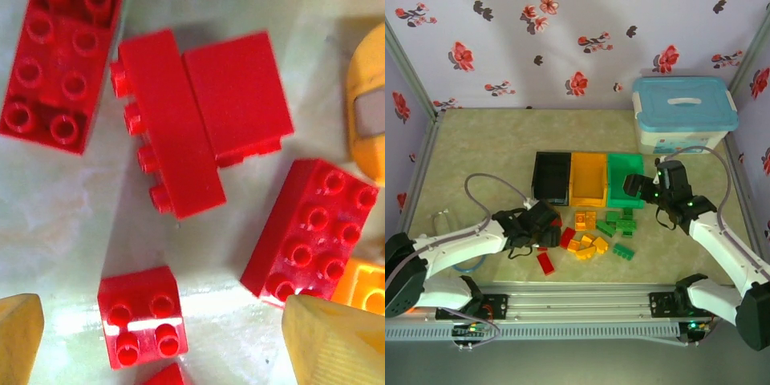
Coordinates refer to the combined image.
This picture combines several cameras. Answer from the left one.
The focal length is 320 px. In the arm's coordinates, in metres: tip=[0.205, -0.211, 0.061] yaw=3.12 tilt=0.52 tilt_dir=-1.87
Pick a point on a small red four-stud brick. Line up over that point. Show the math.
Small red four-stud brick: at (140, 315)
Spot straight below the gripper: (146, 257)
Gap right in the image ~ -0.004 m
Gap up in the image ~ -0.019 m
Image right, in the arm's axes = (cos(yaw), sin(yaw)) = (cos(3.12), sin(3.12)) = (-1.000, 0.022)
Image up, in the arm's axes = (-sin(yaw), cos(yaw)) = (-0.022, -1.000)
Move = gap right * image right + gap up * image up = -0.004 * (-1.000, 0.022) + (-0.019) * (-0.022, -1.000) = (0.004, 0.019) m
New position = tip + move = (0.205, -0.211) + (0.004, 0.019) = (0.209, -0.192) m
Distance to move = sqrt(0.004**2 + 0.019**2) = 0.019 m
Lined up already (within 0.02 m)? 0.019 < 0.02, so yes
